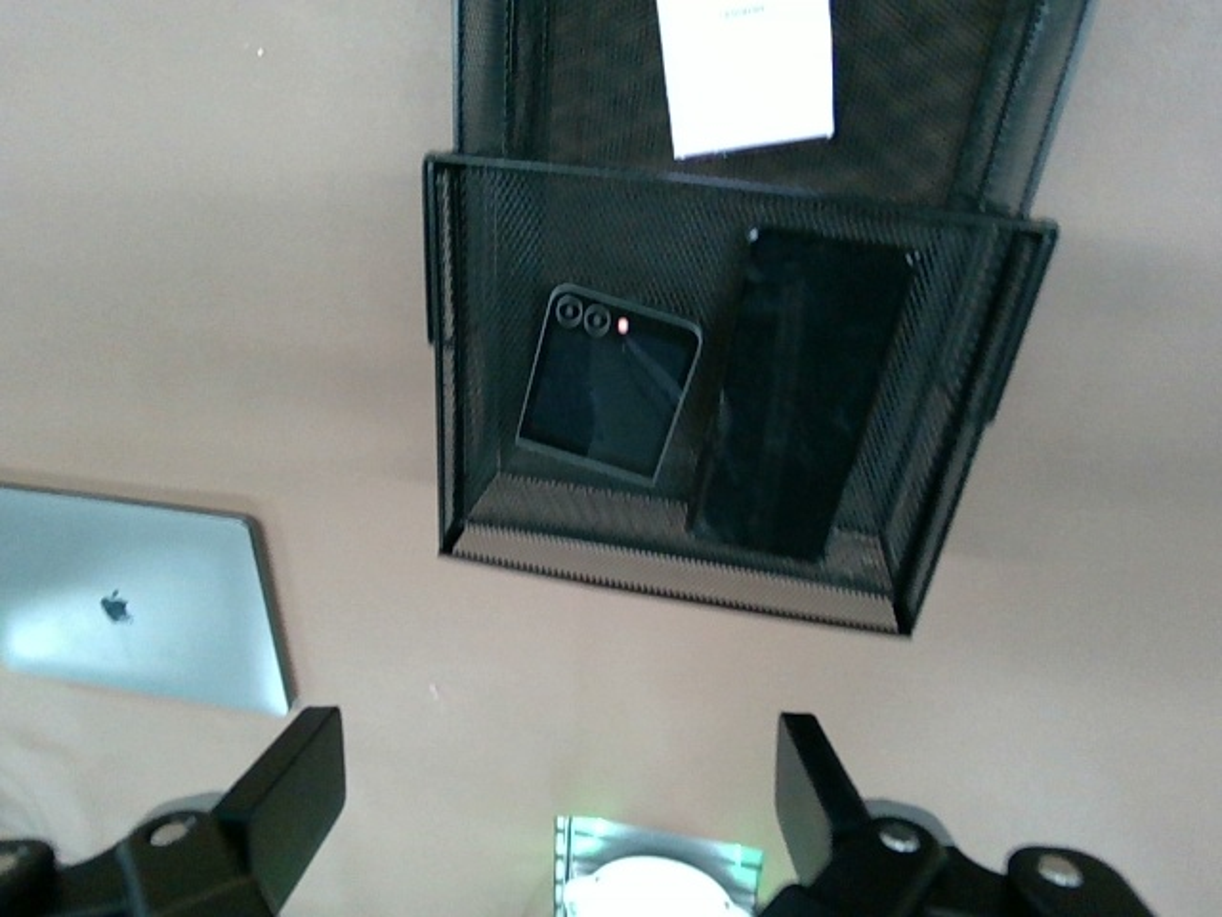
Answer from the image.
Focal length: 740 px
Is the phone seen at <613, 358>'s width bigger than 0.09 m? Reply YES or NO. NO
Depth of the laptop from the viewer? The camera is separated from the laptop by 0.659 m.
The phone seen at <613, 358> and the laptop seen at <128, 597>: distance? The 3D distance between the phone seen at <613, 358> and the laptop seen at <128, 597> comes to 0.565 m.
